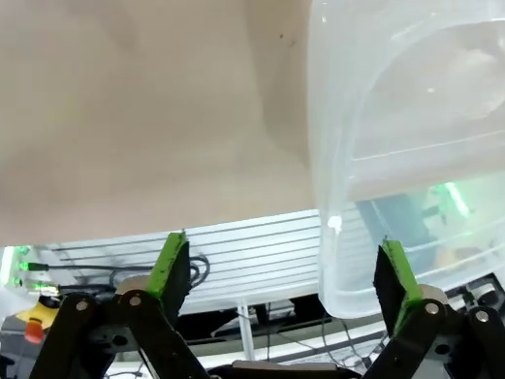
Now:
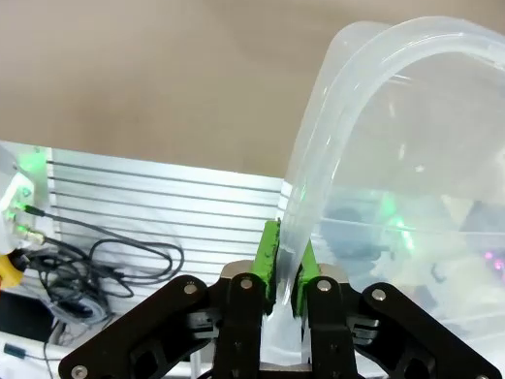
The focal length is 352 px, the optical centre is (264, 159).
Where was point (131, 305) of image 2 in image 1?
hidden
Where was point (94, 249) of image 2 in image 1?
[113, 283]
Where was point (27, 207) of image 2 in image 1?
[31, 266]
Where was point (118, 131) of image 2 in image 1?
[51, 229]
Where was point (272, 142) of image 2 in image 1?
[252, 198]
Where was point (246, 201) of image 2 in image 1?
hidden
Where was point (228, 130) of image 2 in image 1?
[181, 200]
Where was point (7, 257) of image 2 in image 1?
[38, 303]
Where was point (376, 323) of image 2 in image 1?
on the gripper
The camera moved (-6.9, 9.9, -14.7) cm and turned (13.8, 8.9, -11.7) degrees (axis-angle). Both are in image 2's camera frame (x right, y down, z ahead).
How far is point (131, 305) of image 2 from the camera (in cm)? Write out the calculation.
Match in image 1: hidden, so can't triangulate
Depth ≈ 69.0 cm
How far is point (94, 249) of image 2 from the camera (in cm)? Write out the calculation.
Match in image 1: (113, 283)
Lens distortion: too large to triangulate
Depth ≈ 58.8 cm
